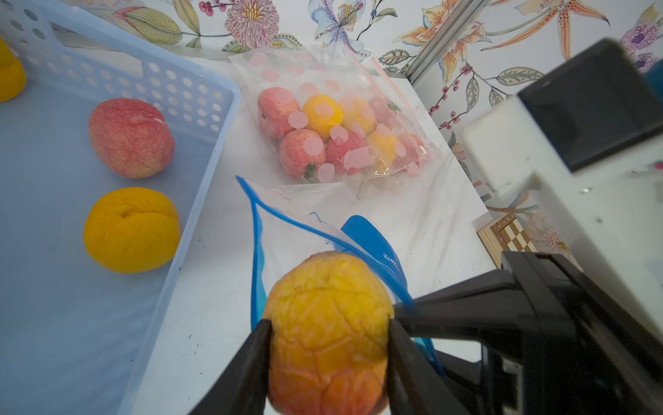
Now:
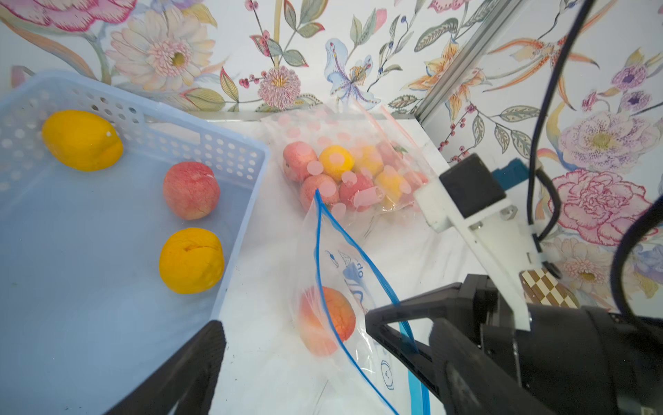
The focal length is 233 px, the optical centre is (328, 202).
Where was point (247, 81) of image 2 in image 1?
[209, 6]
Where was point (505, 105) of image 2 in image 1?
[503, 66]
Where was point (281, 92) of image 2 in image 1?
[254, 27]
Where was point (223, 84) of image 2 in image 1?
[177, 7]
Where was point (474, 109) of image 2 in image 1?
[470, 70]
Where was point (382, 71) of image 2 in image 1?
[375, 14]
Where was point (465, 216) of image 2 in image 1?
moved
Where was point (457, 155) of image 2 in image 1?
[447, 121]
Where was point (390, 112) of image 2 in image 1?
[381, 67]
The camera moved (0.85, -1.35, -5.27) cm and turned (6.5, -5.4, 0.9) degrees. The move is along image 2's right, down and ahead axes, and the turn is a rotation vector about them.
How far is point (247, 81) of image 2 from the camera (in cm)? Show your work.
Match in image 1: (209, 6)
Lens distortion: small, but non-square pixels can throw off triangulation
Depth ~ 43.7 cm
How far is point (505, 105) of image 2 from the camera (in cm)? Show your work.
Match in image 1: (503, 66)
Lens distortion: small, but non-square pixels can throw off triangulation
Depth ~ 56.4 cm
